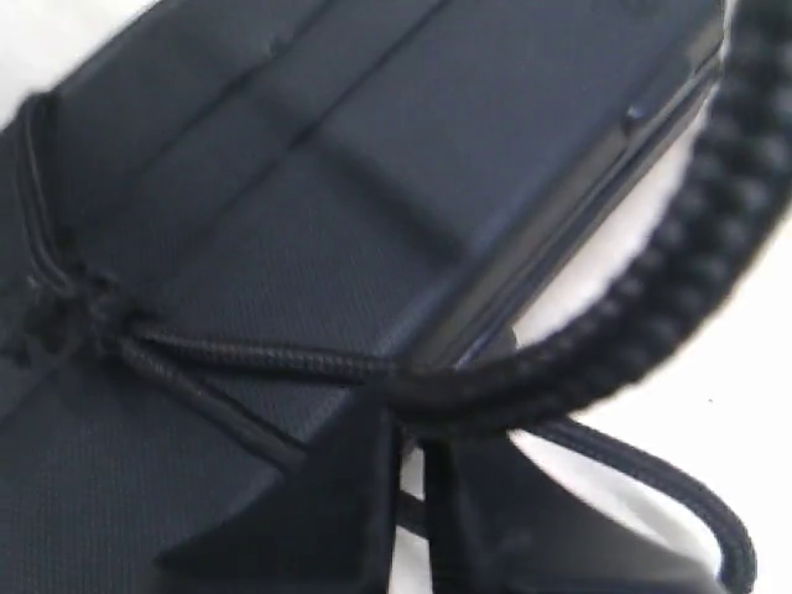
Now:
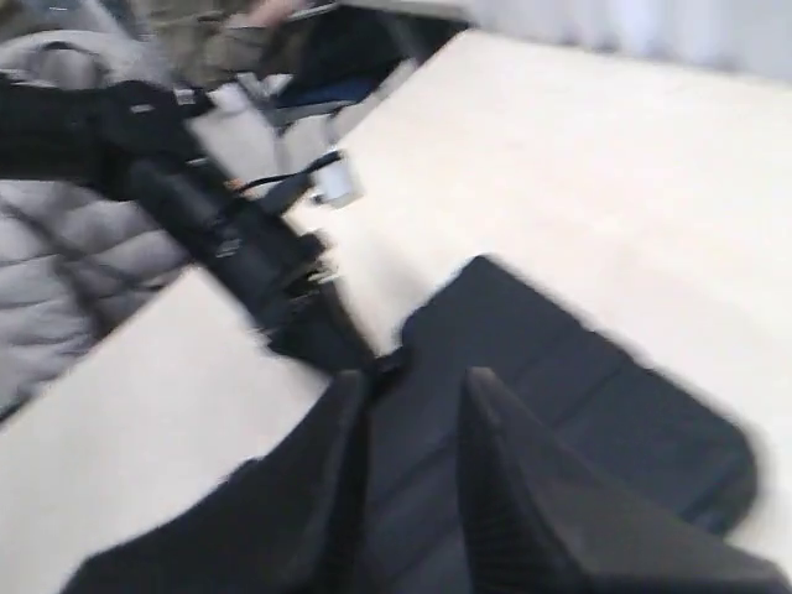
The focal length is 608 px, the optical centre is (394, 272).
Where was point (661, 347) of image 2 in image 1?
out of view
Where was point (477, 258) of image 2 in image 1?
out of view
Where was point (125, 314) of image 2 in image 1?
out of view
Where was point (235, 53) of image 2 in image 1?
out of view
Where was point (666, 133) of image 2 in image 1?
out of view
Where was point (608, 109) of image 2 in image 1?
out of view
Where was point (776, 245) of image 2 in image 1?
out of view
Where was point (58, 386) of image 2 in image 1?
out of view
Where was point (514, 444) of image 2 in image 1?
on the gripper
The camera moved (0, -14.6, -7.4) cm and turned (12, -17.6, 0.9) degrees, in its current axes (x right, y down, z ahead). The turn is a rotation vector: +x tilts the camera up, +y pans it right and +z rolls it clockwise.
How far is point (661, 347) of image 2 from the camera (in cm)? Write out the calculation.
Match in image 1: out of view, so can't triangulate
Depth by eye ~ 37.7 cm
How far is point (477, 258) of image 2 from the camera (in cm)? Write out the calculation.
Match in image 1: out of view, so can't triangulate
Depth by eye ~ 47.9 cm
